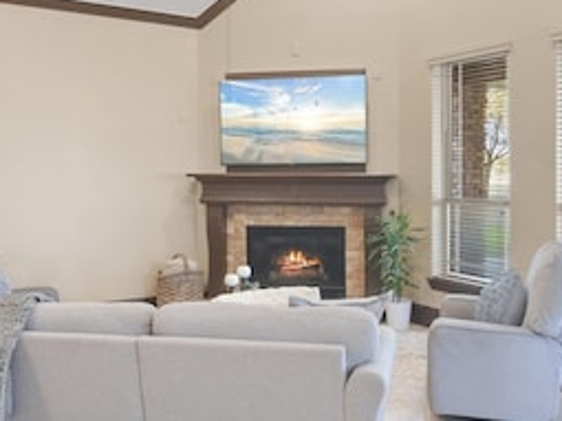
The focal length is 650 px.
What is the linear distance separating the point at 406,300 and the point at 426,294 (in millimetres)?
198

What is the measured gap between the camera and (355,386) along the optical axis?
2.87 metres

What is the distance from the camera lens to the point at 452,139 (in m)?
5.99

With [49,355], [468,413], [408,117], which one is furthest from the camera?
[408,117]

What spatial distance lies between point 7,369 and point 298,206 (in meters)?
3.83

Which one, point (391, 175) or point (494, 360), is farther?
point (391, 175)

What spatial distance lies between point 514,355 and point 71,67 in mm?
5046

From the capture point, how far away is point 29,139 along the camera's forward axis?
643cm

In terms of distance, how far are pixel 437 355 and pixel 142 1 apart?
4.86 m

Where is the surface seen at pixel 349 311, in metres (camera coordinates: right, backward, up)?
(0.31, -2.99, -0.45)

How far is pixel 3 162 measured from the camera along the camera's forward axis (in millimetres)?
6301

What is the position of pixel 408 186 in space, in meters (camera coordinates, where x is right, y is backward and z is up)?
(1.25, -6.31, 0.25)

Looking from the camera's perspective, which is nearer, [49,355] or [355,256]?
[49,355]

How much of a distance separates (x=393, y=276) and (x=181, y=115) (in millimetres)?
2907

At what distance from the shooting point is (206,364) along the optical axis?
301cm

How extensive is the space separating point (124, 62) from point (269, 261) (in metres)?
2.59

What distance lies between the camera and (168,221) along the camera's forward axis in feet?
23.6

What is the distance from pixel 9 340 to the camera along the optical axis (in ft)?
10.3

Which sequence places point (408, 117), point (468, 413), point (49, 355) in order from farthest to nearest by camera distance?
1. point (408, 117)
2. point (468, 413)
3. point (49, 355)

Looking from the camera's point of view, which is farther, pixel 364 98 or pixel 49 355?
pixel 364 98

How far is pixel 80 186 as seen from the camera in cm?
672

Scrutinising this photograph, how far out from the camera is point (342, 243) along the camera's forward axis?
21.5 feet

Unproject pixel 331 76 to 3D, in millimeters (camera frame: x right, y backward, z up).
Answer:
(515, -6466, 1356)
